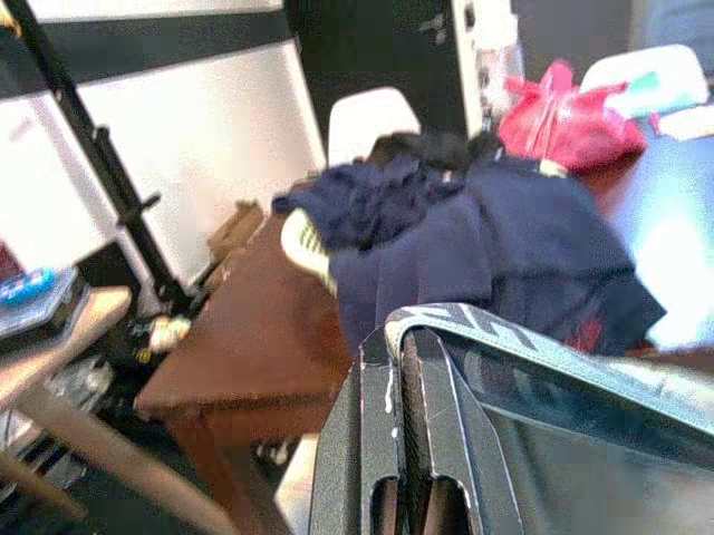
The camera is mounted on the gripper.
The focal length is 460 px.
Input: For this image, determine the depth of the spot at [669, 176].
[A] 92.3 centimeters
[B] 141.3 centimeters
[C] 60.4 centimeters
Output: [C] 60.4 centimeters
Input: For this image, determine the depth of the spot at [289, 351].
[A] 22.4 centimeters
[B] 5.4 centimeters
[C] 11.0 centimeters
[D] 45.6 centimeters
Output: [D] 45.6 centimeters
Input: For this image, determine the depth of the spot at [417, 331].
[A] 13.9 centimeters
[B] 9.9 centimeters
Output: [B] 9.9 centimeters
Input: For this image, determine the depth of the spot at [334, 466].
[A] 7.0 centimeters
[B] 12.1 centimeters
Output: [A] 7.0 centimeters
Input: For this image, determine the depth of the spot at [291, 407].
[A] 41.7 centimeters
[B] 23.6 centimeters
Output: [A] 41.7 centimeters
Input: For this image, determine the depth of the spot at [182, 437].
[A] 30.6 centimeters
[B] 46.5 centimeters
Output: [B] 46.5 centimeters
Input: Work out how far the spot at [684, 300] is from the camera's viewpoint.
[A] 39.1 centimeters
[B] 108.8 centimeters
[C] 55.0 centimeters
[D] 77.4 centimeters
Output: [A] 39.1 centimeters
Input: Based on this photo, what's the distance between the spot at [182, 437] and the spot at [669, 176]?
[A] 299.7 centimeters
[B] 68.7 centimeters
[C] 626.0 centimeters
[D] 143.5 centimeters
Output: [B] 68.7 centimeters
